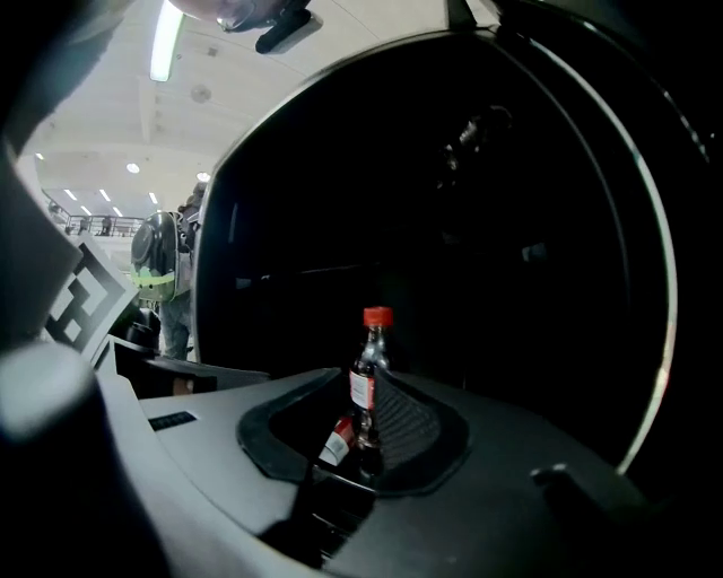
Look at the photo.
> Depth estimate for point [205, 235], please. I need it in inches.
around 7.6 in
